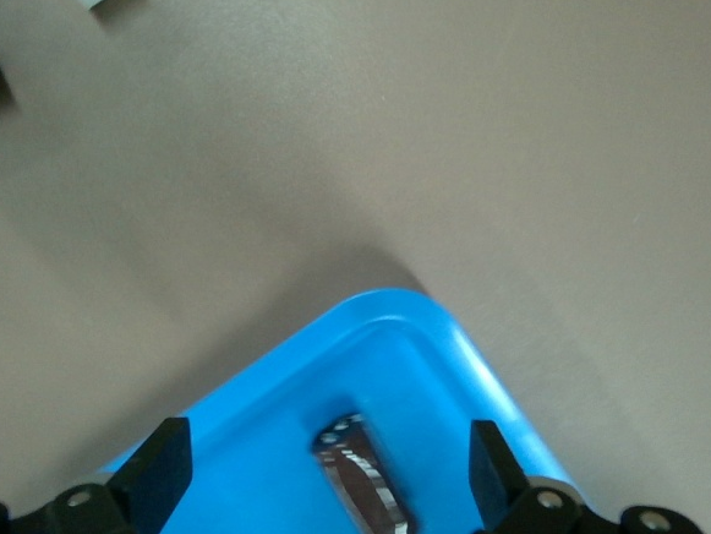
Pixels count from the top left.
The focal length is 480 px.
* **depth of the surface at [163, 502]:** 13 cm
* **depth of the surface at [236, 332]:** 24 cm
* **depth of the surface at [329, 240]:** 23 cm
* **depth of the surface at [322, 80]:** 22 cm
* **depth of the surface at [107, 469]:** 24 cm
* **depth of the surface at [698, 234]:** 23 cm
